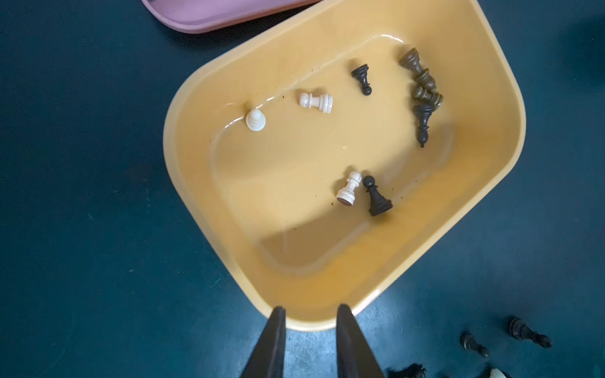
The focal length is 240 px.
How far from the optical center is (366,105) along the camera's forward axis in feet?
0.727

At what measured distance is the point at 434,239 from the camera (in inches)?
6.34

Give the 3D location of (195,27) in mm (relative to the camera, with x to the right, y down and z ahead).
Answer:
(-79, -113, 183)

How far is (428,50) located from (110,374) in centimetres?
35.3

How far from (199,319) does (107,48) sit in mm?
201

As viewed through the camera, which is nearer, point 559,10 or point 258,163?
point 258,163

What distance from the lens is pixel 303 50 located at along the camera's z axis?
6.97 inches

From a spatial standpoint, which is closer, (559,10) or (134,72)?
(134,72)

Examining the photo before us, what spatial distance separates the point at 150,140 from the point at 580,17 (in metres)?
0.503

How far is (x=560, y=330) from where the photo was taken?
0.267 metres

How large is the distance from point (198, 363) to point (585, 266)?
43.1cm

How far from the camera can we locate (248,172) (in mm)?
197

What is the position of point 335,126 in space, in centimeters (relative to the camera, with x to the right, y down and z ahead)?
(3.0, -5.2, 21.5)

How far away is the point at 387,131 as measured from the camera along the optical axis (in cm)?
22.5

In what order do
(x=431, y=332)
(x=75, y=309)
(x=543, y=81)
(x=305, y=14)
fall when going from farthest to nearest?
(x=543, y=81), (x=431, y=332), (x=75, y=309), (x=305, y=14)

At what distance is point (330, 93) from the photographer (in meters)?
0.214

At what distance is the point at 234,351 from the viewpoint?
0.194 metres

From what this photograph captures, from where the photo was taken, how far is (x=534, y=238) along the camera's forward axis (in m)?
0.263

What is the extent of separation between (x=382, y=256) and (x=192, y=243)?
0.470ft

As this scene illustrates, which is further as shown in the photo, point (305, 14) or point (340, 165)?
point (340, 165)

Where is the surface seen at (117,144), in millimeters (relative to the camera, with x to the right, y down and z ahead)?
(-135, -30, 182)

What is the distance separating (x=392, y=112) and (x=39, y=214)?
0.283 meters

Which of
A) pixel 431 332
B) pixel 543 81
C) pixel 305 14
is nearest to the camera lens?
pixel 305 14
